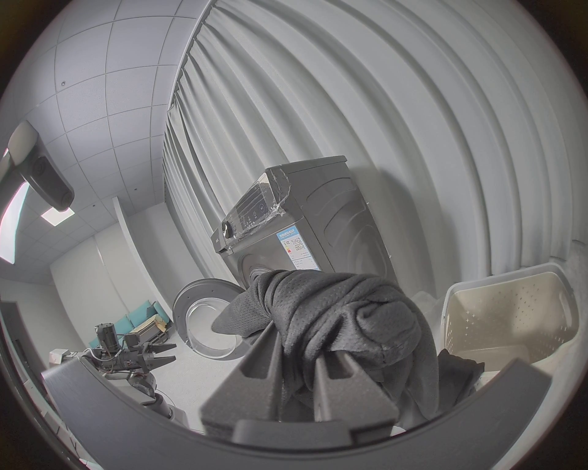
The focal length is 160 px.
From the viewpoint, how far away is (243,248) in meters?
0.517

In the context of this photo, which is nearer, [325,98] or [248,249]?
[248,249]

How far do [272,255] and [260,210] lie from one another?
0.133 metres

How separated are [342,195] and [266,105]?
74.0 cm

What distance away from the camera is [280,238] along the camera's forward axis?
14.50 inches

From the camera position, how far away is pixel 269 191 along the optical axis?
0.318 m

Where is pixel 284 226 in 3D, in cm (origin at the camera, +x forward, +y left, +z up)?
(34.4, 2.2, 1.6)

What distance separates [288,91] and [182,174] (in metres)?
1.573

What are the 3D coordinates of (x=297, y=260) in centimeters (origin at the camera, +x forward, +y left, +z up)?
(36.5, -0.9, -6.1)

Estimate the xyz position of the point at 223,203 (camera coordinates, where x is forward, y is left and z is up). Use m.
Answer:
(1.454, 0.684, 0.298)

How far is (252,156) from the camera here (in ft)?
3.443

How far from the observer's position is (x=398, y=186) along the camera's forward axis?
1.977ft

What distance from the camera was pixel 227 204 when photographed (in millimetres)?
1433

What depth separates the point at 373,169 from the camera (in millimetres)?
668

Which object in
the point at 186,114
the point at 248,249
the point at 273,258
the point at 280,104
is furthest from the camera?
the point at 186,114

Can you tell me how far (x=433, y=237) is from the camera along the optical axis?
57.0 cm

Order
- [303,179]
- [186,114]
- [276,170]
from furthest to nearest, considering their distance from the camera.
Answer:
[186,114] > [303,179] > [276,170]

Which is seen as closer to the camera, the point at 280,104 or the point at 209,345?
the point at 209,345

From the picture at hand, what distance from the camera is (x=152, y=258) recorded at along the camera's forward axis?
10.236ft

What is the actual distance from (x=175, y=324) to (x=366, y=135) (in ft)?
4.194

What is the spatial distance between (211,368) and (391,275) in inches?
60.60

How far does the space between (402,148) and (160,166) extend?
3970mm

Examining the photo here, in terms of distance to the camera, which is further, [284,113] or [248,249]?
[284,113]
